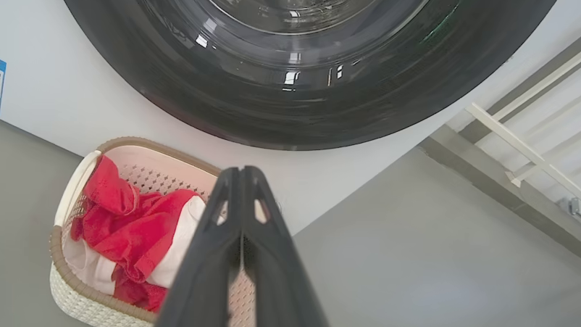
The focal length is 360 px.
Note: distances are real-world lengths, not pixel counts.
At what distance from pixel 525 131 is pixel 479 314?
1034 mm

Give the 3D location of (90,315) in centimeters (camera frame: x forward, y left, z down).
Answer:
(37.4, 22.3, 17.3)

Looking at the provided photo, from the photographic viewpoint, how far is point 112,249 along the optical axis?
41.5 cm

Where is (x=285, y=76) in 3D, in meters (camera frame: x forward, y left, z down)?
(0.425, 0.006, -0.105)

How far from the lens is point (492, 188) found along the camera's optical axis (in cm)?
176.6

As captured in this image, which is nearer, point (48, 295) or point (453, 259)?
point (48, 295)

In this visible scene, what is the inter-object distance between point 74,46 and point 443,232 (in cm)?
122.5

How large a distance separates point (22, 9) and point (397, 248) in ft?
3.254

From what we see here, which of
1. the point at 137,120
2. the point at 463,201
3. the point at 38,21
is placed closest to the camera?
the point at 38,21

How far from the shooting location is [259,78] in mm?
417

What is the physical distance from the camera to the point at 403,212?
1.183 meters

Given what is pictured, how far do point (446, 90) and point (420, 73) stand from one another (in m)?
0.034

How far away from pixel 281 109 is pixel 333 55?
91mm

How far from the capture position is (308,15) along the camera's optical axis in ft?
1.382

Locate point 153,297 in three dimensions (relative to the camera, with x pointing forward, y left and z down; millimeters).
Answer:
(442, 175, 174)

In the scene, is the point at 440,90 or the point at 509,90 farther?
the point at 509,90

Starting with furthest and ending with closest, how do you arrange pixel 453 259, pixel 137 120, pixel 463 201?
pixel 463 201 > pixel 453 259 > pixel 137 120

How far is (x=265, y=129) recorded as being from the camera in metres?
0.443

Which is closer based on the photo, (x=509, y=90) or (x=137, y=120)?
(x=137, y=120)

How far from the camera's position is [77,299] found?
35.0 centimetres

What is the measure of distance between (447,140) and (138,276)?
1583 mm

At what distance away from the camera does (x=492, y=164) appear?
187.7 centimetres

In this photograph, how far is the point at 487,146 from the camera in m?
1.916
